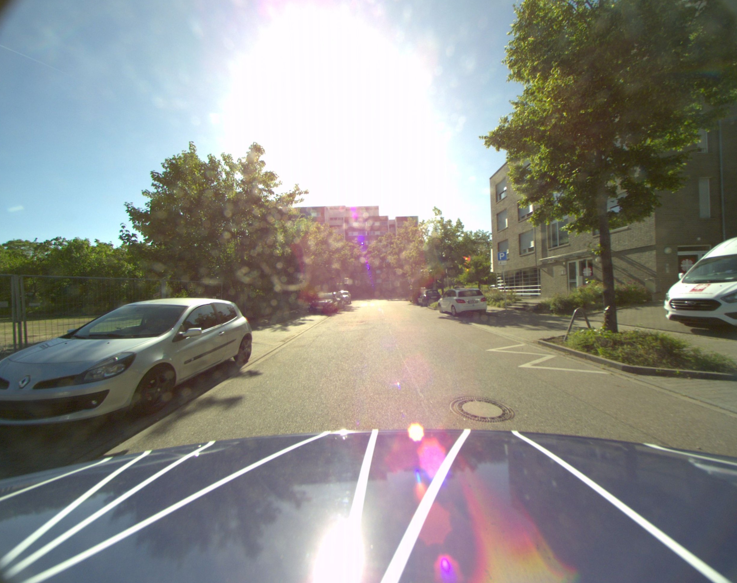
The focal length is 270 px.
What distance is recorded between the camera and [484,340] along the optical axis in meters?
8.52

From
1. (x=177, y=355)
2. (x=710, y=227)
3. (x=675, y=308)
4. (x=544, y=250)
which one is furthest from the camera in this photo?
(x=544, y=250)

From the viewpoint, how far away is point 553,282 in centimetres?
1854

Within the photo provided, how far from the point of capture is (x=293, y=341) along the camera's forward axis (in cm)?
943

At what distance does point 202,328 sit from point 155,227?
809 cm

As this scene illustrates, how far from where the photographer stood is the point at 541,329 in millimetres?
9570

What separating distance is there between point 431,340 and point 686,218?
13.1m

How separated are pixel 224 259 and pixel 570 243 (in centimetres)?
2012

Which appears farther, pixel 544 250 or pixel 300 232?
pixel 300 232

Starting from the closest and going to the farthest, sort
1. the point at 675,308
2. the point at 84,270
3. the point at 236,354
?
the point at 236,354 → the point at 675,308 → the point at 84,270

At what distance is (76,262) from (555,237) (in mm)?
46954

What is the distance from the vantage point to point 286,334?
35.3ft

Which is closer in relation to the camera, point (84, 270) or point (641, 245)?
point (641, 245)

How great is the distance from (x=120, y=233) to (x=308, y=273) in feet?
46.7

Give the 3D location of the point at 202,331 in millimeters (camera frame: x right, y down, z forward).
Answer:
(-3197, 782, 5365)

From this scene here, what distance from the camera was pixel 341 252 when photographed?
33.0 meters

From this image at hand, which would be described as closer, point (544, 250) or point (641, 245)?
point (641, 245)

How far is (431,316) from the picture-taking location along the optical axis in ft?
52.1

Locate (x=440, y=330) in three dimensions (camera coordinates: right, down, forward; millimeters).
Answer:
(2948, 1548, 10801)

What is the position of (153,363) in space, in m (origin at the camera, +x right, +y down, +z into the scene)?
(-2.90, 0.97, 3.77)

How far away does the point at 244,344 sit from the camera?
20.4 feet

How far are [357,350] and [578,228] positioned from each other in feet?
24.1

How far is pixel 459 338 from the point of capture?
29.5ft
